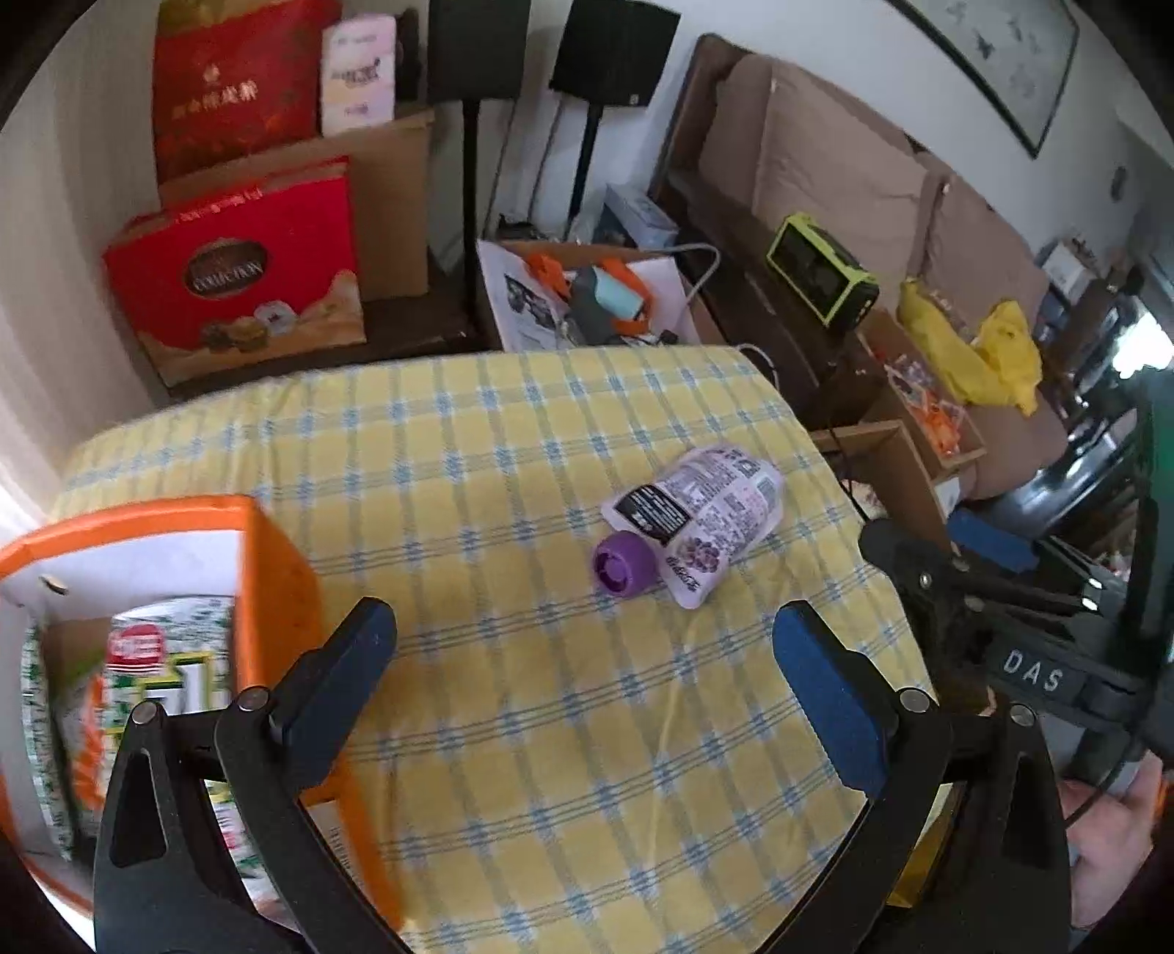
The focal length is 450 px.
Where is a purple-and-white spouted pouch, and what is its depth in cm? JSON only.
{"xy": [696, 518], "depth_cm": 23.5}
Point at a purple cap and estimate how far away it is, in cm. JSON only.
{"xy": [623, 563], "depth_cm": 20.4}
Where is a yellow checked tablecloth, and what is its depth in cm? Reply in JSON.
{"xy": [513, 733], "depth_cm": 17.3}
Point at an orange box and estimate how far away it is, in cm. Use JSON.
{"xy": [271, 586], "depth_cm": 12.9}
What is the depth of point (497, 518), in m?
0.234
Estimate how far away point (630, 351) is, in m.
0.331
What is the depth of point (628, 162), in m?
0.855
